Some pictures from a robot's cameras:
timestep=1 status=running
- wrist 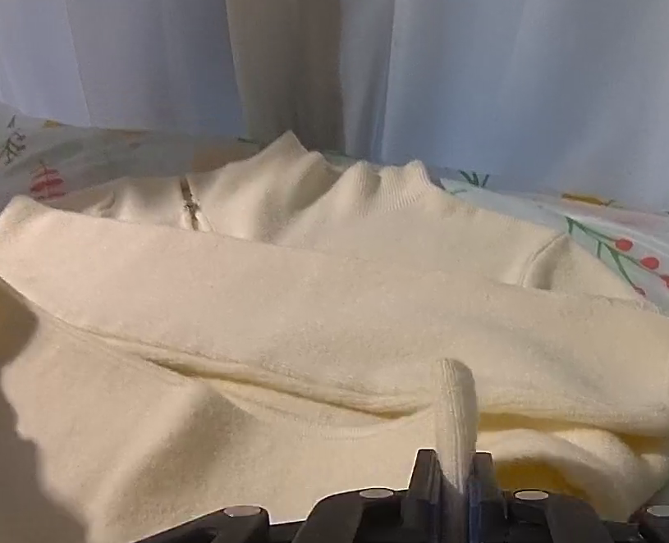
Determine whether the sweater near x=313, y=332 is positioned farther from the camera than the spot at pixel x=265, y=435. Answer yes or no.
yes
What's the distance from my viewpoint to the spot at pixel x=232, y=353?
approx. 26.7 cm
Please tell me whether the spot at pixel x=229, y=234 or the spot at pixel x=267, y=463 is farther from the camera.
the spot at pixel x=229, y=234
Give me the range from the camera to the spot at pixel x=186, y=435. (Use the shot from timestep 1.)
approx. 23.3 cm
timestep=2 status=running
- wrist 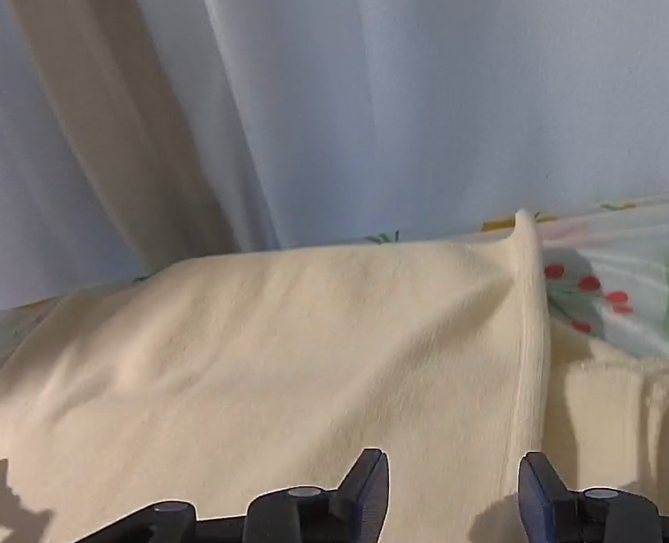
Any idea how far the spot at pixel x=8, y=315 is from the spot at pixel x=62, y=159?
approx. 16.7 cm
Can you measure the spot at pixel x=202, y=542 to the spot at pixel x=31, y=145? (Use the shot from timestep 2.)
approx. 48.4 cm
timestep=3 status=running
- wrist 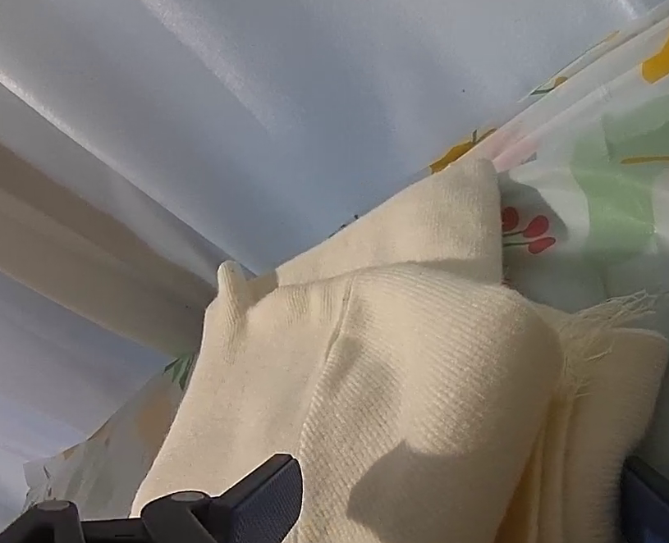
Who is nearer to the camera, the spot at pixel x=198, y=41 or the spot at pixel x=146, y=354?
the spot at pixel x=198, y=41
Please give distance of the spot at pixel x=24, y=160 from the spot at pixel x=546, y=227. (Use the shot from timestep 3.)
approx. 36.7 cm
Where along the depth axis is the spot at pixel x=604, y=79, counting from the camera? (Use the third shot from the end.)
approx. 40.2 cm
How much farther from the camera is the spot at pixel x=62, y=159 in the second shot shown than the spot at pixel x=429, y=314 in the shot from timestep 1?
20.6 cm
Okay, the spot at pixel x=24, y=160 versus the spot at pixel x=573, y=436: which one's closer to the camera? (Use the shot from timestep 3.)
the spot at pixel x=573, y=436
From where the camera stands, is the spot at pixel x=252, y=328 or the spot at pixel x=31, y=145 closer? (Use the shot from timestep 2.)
the spot at pixel x=252, y=328
